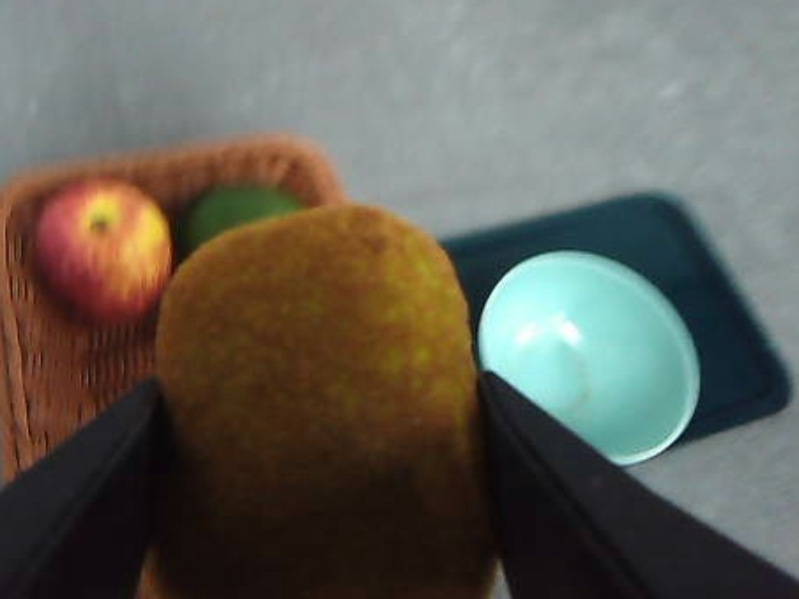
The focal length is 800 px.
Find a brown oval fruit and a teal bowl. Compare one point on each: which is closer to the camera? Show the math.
Brown oval fruit: at (322, 500), depth: about 10.1 cm
Teal bowl: at (578, 329), depth: about 50.8 cm
Depths: 10.1 < 50.8
Answer: brown oval fruit
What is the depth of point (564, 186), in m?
0.57
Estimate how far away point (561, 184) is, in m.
0.57
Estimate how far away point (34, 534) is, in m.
0.08
